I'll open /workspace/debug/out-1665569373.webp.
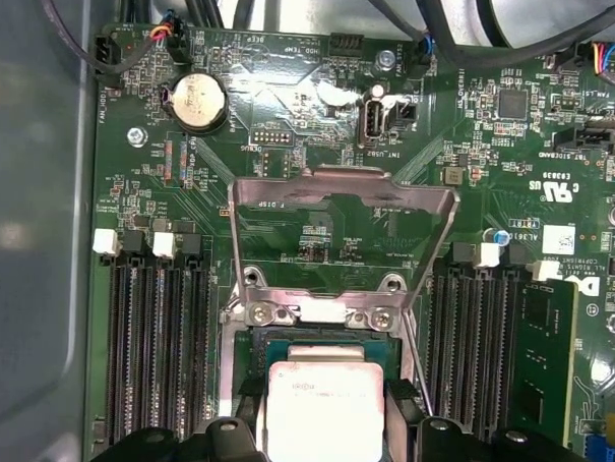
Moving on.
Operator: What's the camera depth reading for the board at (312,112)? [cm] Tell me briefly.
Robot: 15.9 centimeters from the camera.
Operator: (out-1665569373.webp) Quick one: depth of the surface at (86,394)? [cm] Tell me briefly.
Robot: Roughly 15.4 centimeters.
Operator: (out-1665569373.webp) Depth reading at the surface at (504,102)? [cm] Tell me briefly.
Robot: Maybe 16.2 centimeters.
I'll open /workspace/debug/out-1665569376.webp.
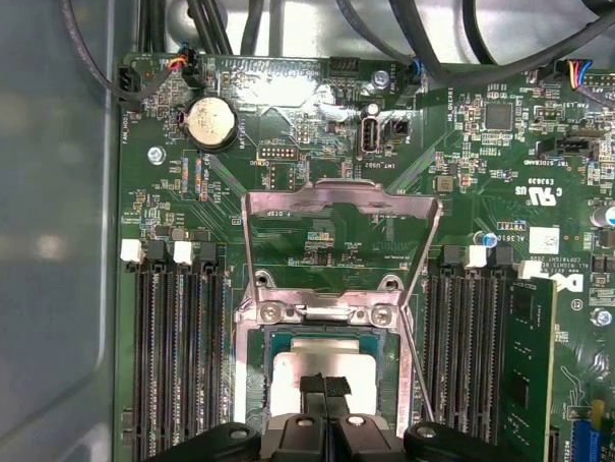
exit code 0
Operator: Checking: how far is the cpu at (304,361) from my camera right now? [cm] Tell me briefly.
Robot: Somewhere near 16.2 centimeters.
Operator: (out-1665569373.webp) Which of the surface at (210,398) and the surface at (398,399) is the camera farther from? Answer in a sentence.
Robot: I think the surface at (210,398).
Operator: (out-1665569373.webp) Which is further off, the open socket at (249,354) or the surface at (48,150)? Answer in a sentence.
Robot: The open socket at (249,354) lies farther out.
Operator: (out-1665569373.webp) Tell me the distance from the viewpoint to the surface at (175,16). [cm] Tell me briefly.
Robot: 14.0 centimeters from the camera.
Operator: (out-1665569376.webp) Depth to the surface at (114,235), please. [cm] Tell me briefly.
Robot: 17.1 centimeters, roughly.
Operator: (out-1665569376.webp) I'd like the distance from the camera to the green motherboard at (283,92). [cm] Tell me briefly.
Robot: Roughly 17.4 centimeters.
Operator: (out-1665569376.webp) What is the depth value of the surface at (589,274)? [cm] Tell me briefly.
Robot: Maybe 17.7 centimeters.
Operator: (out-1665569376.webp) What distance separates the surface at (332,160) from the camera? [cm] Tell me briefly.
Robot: Estimated at 17.5 centimeters.
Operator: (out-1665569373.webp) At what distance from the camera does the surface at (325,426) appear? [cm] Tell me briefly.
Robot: 14.1 centimeters, roughly.
